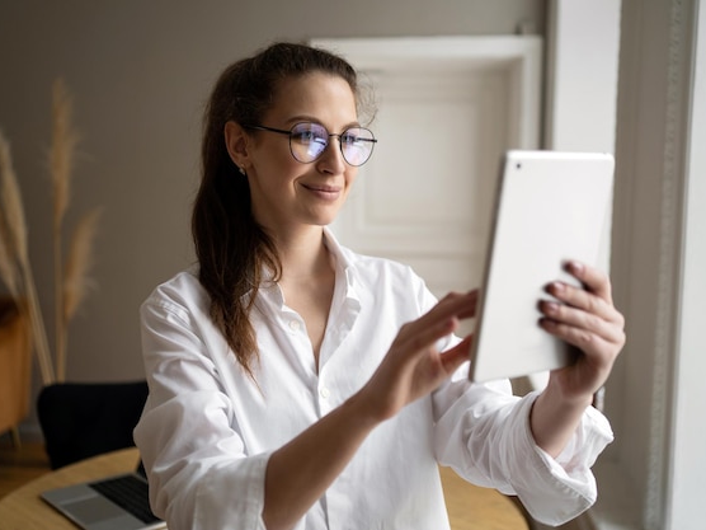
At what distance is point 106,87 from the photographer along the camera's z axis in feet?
12.8

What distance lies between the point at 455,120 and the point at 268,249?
268 cm

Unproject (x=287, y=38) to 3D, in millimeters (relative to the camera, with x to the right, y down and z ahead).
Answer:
(-329, -1138, 3708)

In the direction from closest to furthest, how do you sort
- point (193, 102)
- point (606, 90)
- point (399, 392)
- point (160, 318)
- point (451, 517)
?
point (399, 392) < point (160, 318) < point (451, 517) < point (606, 90) < point (193, 102)

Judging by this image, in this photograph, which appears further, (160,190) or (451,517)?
(160,190)

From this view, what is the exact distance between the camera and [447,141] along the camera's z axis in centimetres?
380

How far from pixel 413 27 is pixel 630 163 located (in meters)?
2.21

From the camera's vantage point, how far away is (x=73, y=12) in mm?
3866

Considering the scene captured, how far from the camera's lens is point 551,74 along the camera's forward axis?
11.2ft

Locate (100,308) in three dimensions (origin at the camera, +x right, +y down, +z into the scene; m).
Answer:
(-1.39, 0.24, 4.04)

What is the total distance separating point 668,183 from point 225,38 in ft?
9.39

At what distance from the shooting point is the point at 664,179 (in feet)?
4.67

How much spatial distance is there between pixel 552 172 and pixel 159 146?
132 inches

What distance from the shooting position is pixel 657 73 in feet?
4.88

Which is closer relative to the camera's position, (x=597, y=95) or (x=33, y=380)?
(x=597, y=95)

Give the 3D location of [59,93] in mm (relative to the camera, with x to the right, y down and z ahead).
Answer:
(-1494, -872, 3723)

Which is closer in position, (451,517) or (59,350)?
(451,517)

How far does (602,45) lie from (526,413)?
105 inches

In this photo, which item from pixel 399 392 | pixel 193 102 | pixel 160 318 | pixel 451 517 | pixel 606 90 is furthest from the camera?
pixel 193 102

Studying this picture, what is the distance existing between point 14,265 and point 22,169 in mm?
530

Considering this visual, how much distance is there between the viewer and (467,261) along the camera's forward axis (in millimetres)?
3868

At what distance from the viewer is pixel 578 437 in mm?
1063

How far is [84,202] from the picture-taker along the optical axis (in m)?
4.01
